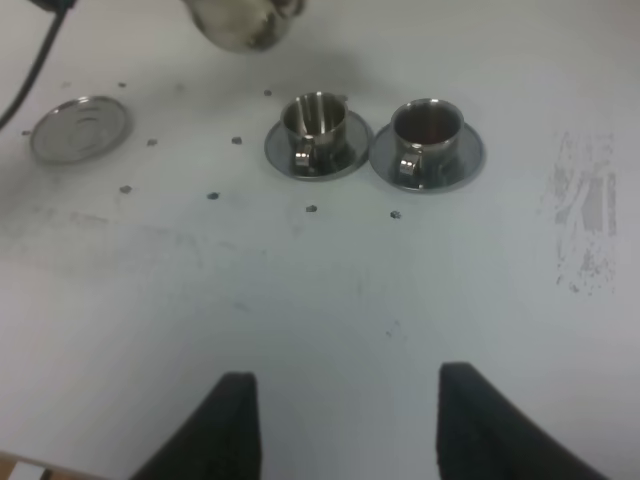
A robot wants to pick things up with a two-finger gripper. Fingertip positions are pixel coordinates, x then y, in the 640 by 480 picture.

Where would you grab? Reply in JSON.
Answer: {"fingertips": [[265, 150], [363, 135]]}

